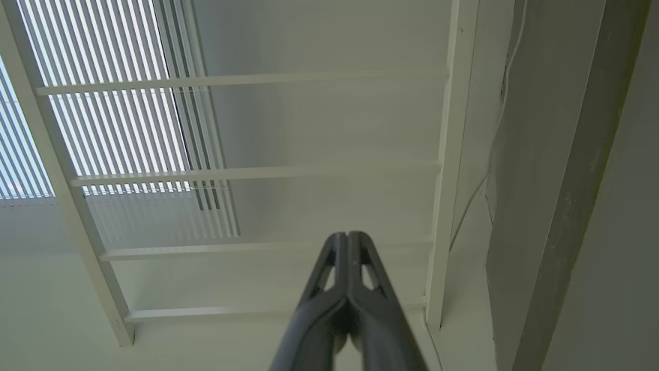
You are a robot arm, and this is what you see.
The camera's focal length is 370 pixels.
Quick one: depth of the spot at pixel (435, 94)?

Maybe 966 millimetres.

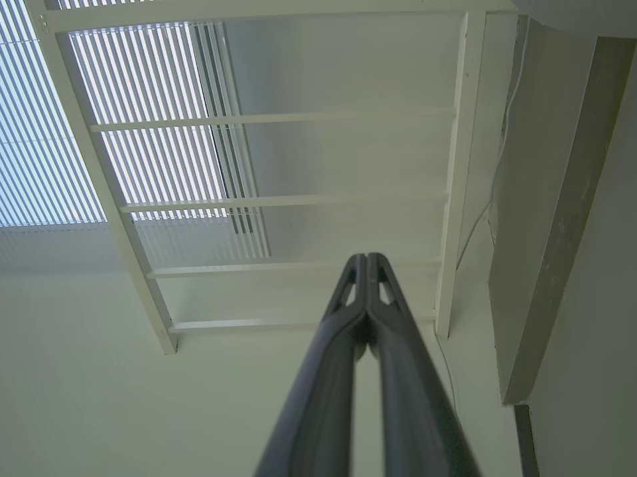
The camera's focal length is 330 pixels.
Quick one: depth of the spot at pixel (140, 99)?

Maybe 851 millimetres.

